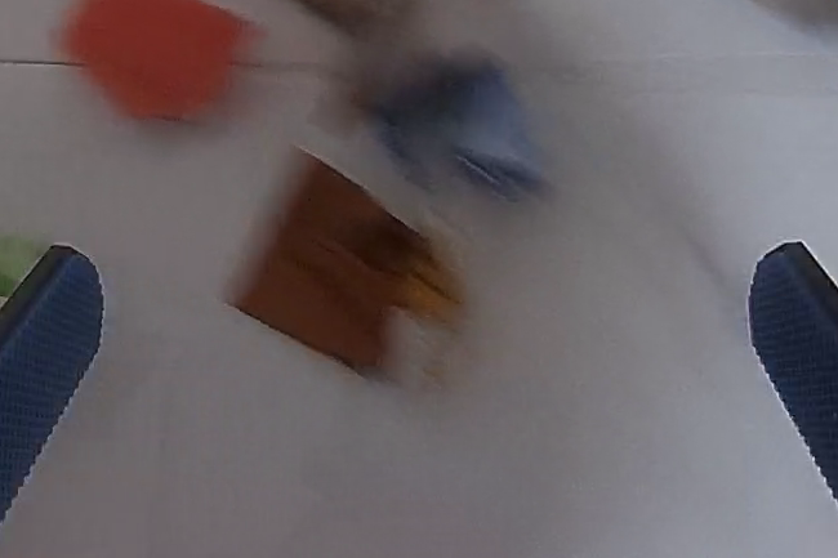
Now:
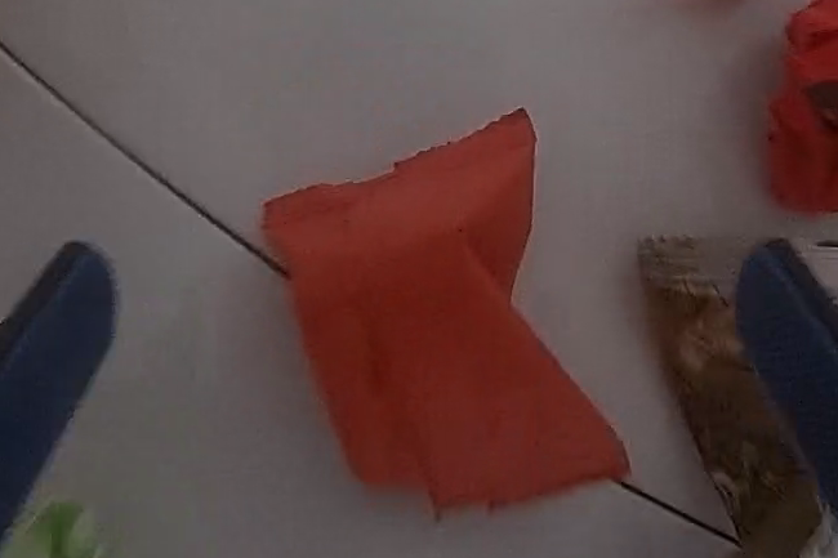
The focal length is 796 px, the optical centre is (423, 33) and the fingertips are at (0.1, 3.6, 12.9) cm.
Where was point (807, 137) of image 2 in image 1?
out of view
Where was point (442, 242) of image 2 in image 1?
out of view
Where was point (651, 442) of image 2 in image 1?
[292, 26]
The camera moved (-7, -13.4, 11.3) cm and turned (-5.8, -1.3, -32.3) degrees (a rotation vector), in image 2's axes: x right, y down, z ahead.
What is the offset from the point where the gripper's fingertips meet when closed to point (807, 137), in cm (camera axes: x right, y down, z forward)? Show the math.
Same point in image 1: out of view, so can't triangulate
Depth by eye ~ 15.5 cm
Right of the camera ~ 8.2 cm
Down from the camera ~ 2.2 cm
From the fingertips = (right, down, depth) - fingertips = (8.2, 2.2, 15.5) - (0.1, 3.6, 12.9) = (8.1, -1.4, 2.6) cm
Would the fingertips close on that exact spot? no
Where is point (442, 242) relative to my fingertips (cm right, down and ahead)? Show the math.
Same point in image 1: out of view, so can't triangulate
Depth by eye ~ 13.4 cm
Right of the camera = (x - centre x) * depth / focal length = (442 - 423) * 13.4 / 796 = 0.3 cm
Down from the camera = (y - centre y) * depth / focal length = (242 - 33) * 13.4 / 796 = 3.5 cm
From the fingertips = (right, down, depth) - fingertips = (0.3, 3.5, 13.4) - (0.1, 3.6, 12.9) = (0.2, -0.1, 0.5) cm
Would the fingertips close on that exact spot? yes
